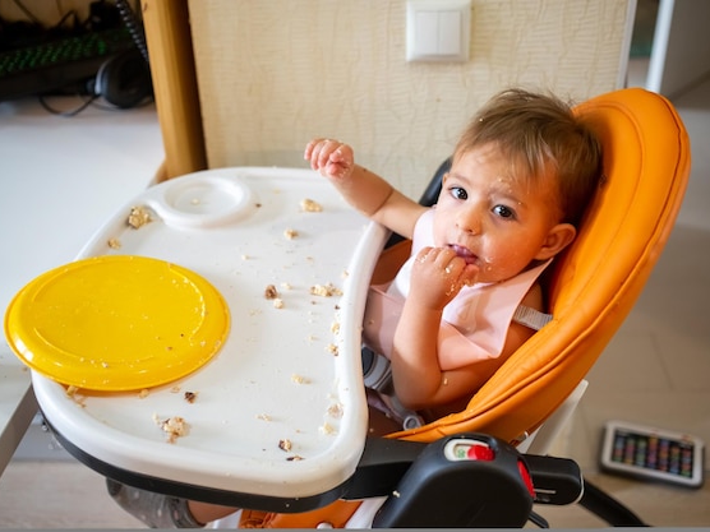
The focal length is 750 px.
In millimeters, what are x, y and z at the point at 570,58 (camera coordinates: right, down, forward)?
(282, -273, 989)

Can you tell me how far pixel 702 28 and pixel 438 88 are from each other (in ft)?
6.16

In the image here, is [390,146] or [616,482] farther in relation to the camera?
[616,482]

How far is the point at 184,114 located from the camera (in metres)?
1.07

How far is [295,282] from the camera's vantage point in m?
0.82

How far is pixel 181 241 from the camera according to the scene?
866 mm

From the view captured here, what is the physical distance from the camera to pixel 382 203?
0.92 metres

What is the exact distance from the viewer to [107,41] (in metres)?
1.29

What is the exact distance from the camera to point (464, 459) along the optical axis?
568 mm

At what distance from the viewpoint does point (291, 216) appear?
3.02 feet

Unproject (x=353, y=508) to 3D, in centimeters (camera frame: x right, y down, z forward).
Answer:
(0, 25, 76)

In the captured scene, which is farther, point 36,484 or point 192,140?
point 36,484

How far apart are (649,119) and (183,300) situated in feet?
1.58

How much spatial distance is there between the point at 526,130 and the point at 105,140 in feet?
2.25

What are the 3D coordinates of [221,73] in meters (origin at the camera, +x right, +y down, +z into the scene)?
(-0.19, -0.27, 1.05)

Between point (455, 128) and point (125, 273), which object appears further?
point (455, 128)

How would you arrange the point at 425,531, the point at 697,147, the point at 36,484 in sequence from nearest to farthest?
the point at 425,531
the point at 36,484
the point at 697,147

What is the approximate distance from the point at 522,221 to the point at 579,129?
12 centimetres

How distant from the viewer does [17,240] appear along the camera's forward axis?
92cm

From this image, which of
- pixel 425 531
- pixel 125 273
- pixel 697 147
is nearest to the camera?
pixel 425 531

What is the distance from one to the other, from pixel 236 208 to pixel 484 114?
12.3 inches

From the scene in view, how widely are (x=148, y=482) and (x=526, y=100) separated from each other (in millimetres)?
537

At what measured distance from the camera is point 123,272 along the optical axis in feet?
2.58
